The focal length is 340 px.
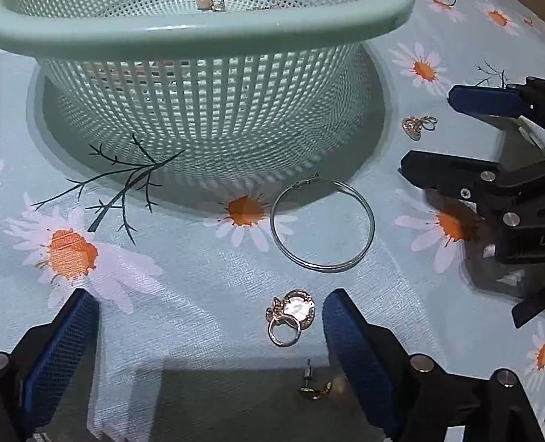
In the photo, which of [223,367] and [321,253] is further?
[321,253]

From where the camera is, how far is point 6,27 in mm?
65

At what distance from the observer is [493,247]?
5.51 inches

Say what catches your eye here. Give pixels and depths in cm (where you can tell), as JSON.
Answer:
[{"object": "small gold stud", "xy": [314, 387], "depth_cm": 10.5}, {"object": "clasp", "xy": [418, 124], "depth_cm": 18.0}, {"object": "mint green mesh basket", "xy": [198, 14]}, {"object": "thin hoop", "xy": [322, 228]}]

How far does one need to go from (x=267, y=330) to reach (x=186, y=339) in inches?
1.09

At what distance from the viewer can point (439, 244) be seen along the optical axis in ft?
0.446

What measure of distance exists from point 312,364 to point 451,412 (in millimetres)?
57

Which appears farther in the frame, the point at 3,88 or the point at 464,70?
the point at 464,70

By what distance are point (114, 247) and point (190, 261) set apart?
2.9 centimetres

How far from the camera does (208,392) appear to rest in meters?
0.098

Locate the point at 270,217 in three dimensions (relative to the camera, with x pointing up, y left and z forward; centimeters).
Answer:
(0.2, 0.1, 13.6)

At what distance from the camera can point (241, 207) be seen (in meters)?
0.136

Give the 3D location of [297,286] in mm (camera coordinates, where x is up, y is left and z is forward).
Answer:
(-24, -10, 122)

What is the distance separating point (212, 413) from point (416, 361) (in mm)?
64

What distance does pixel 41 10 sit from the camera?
12.5 cm

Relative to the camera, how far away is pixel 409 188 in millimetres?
150

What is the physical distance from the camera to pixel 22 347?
0.067 meters

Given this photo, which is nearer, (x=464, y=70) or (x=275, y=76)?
(x=275, y=76)
